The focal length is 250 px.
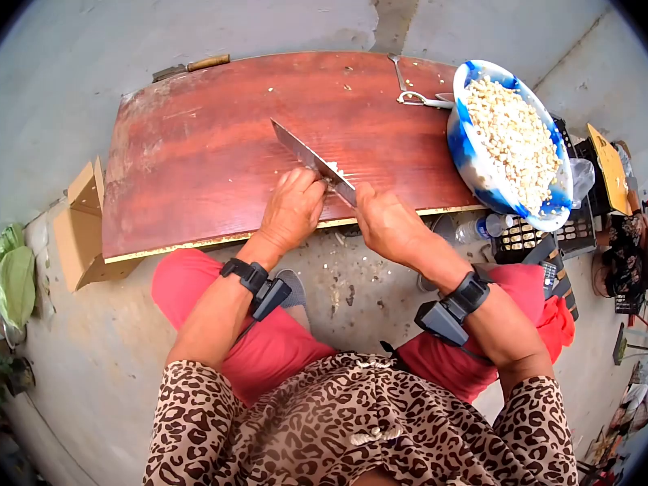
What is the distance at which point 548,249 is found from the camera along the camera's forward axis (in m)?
0.421

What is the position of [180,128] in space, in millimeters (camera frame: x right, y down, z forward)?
(-276, -223, 387)

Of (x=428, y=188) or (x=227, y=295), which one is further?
(x=428, y=188)

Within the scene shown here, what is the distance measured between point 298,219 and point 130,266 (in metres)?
0.641

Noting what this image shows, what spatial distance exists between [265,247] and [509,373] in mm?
366

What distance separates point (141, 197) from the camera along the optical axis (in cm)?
36.7

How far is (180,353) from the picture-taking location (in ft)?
0.756

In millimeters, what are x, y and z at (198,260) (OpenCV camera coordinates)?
(-175, 24, 318)

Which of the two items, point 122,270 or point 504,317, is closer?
point 504,317

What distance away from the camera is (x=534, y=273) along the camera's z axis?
268 mm

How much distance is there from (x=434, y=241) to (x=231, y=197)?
312 millimetres

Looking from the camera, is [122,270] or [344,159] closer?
[344,159]

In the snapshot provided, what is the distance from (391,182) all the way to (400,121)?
0.453ft

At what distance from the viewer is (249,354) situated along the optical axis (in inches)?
13.39

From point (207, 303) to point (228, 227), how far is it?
147 millimetres

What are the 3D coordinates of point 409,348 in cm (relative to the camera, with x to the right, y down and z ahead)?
(16.7, 20.4, 43.5)

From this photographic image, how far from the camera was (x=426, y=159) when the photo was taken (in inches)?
17.26

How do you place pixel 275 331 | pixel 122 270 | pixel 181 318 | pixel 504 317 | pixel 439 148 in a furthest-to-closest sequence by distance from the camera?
pixel 122 270, pixel 439 148, pixel 275 331, pixel 181 318, pixel 504 317

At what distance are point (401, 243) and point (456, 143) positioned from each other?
0.916 feet

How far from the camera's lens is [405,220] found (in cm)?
27.1

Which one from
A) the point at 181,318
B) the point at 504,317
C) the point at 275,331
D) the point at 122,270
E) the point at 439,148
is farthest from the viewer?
the point at 122,270

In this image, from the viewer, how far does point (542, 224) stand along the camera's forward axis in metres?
0.306

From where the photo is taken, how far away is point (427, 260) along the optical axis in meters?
0.258
